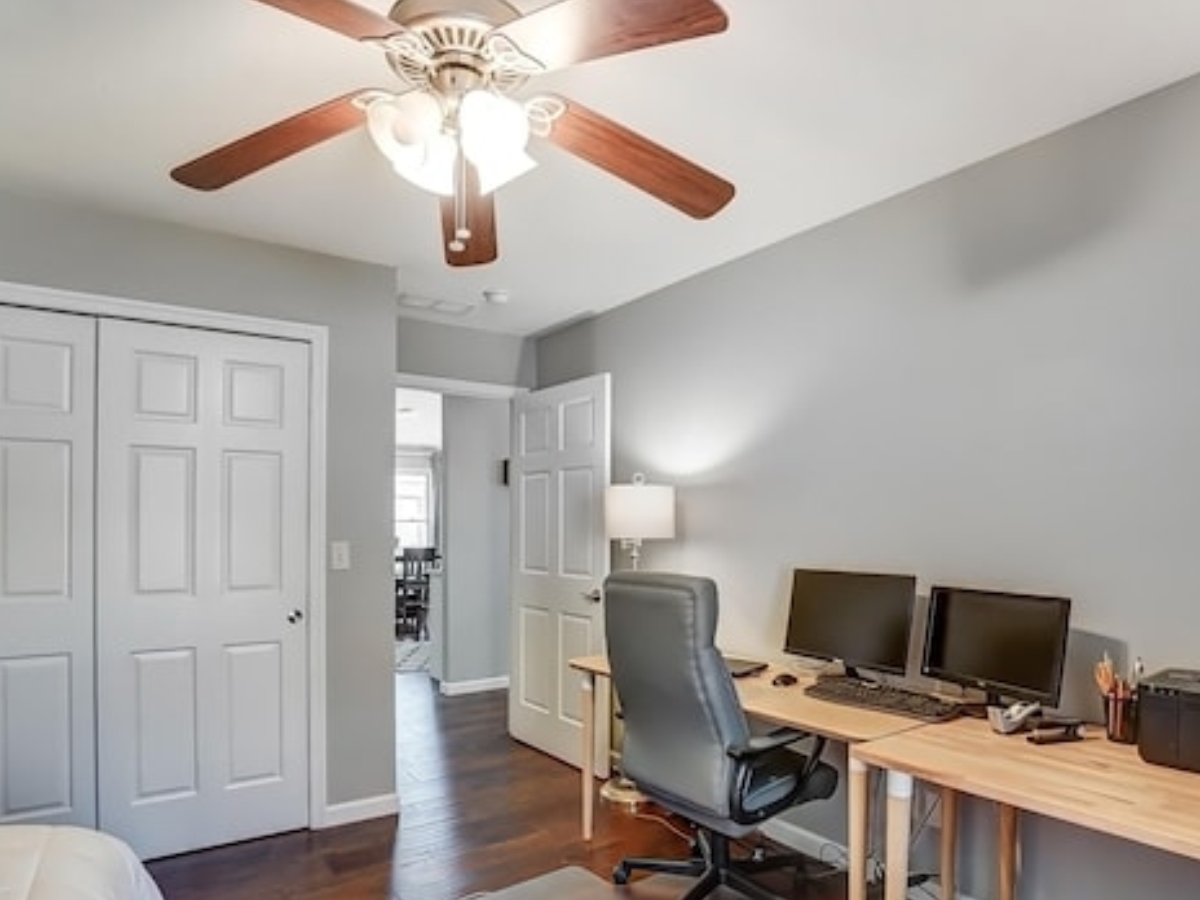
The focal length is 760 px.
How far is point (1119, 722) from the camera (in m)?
1.981
